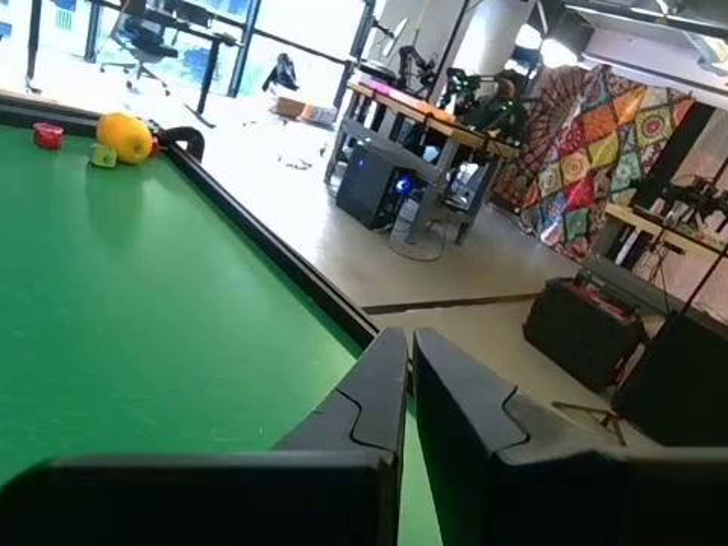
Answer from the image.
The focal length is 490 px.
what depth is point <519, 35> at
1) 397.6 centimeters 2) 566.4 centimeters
1)
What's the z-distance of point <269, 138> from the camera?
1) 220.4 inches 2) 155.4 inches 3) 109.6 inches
2)
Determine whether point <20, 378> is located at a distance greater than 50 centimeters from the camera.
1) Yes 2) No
2)
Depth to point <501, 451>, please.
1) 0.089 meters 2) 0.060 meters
2)
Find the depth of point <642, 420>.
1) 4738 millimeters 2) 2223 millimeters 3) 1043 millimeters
2)
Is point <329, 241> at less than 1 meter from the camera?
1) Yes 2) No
2)
